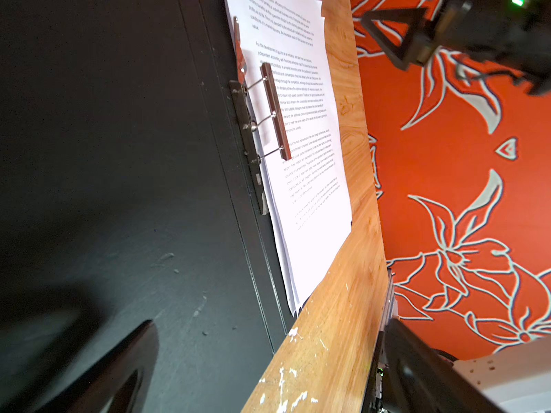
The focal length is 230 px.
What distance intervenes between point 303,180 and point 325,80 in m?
0.160

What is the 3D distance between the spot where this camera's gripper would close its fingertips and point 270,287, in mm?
101

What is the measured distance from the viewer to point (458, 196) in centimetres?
56.4

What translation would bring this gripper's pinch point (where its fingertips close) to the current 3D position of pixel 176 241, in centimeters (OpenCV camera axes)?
(-5.1, -3.0, 3.1)

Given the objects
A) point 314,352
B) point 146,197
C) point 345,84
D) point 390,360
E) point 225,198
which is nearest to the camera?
point 390,360

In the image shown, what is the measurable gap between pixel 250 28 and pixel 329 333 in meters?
0.318

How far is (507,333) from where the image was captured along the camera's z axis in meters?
0.602

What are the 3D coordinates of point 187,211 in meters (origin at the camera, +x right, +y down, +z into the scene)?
(-0.051, 0.003, 0.133)

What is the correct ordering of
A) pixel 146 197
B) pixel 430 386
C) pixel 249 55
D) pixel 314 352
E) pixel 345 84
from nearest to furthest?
pixel 430 386 < pixel 146 197 < pixel 249 55 < pixel 314 352 < pixel 345 84

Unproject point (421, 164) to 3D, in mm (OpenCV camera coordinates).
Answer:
(361, -99, 582)

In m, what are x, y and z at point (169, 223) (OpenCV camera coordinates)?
(-0.057, 0.009, 0.124)

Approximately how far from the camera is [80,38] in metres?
0.093

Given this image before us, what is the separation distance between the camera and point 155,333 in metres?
0.094

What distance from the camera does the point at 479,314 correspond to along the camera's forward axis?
2.043ft

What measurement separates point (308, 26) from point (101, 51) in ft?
0.869

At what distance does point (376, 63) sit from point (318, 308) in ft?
1.835

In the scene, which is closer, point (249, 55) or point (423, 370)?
point (423, 370)

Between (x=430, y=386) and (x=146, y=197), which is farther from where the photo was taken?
(x=146, y=197)

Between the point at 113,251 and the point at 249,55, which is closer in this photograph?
the point at 113,251

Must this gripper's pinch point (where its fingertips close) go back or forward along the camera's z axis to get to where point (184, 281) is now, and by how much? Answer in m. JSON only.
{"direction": "forward", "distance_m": 0.034}

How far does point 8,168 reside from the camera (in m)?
0.076

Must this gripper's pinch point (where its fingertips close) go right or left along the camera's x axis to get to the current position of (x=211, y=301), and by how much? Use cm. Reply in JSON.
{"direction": "left", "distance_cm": 3.7}

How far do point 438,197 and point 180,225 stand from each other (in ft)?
2.123

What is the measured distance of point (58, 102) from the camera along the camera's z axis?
0.286ft

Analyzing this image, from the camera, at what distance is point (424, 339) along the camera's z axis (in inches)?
28.41

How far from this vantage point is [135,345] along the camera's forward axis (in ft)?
0.261

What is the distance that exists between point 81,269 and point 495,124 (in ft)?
2.280
